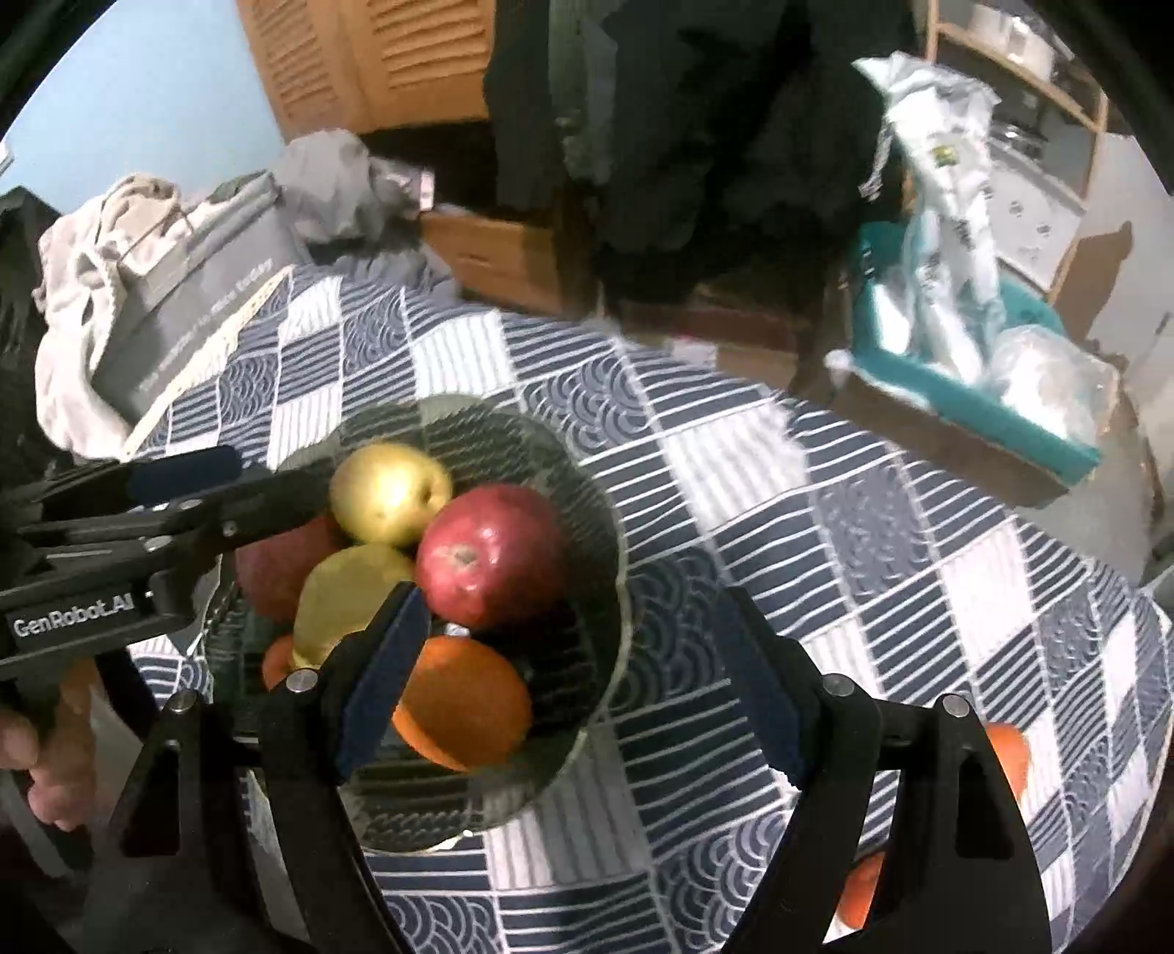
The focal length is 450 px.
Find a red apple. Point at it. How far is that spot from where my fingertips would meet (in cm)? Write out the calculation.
Where the fingertips would meet: at (571, 599), depth ≈ 12.9 cm
Red apple: at (491, 564), depth ≈ 18.4 cm
Forward = object depth - fingertip depth = 18.4 - 12.9 = 5.5 cm
Right of the fingertips ≈ -3.3 cm
Down from the fingertips ≈ 0.1 cm
Straight-line distance = √(forward² + right² + down²) = √(5.5² + (-3.3)² + 0.1²) = 6.4 cm
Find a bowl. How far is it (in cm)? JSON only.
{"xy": [405, 803], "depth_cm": 17.4}
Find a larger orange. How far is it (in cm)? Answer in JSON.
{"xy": [462, 710], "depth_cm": 15.0}
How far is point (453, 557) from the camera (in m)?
0.186
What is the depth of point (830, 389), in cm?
39.0
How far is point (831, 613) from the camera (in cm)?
19.6
